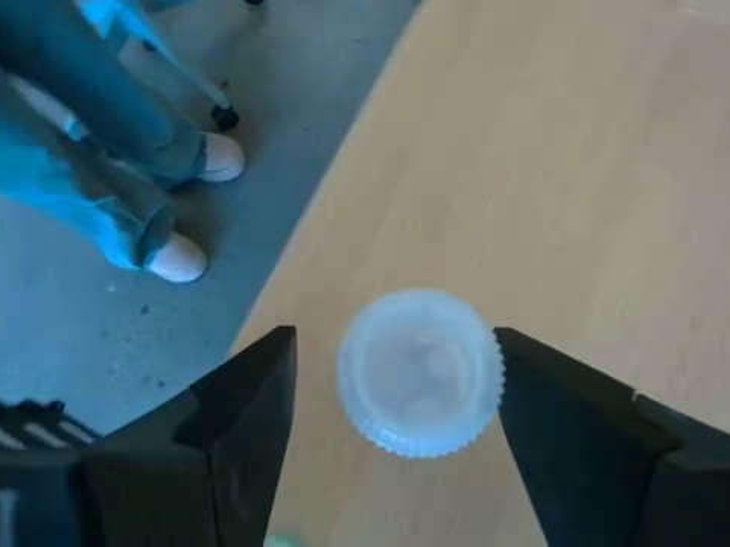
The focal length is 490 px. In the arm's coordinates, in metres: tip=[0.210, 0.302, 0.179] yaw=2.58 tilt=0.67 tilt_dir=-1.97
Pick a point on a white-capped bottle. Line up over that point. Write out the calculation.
White-capped bottle: at (417, 373)
Where the gripper would land: (393, 350)
Gap right in the picture ≈ 0.004 m
Gap up in the picture ≈ -0.006 m
Picture right, in the arm's axes = (cos(yaw), sin(yaw)) = (cos(2.58), sin(2.58)) = (-0.846, 0.533)
Picture up, in the arm's axes = (-sin(yaw), cos(yaw)) = (-0.533, -0.846)
Move = gap right * picture right + gap up * picture up = 0.004 * (-0.846, 0.533) + (-0.006) * (-0.533, -0.846) = (0.000, 0.007) m
Goal = tip + move = (0.210, 0.302) + (0.000, 0.007) = (0.210, 0.309) m
Distance to move = sqrt(0.000^2 + 0.007^2) = 0.007 m
Lined up before the move (within 0.02 m)? 0.007 < 0.02, so yes
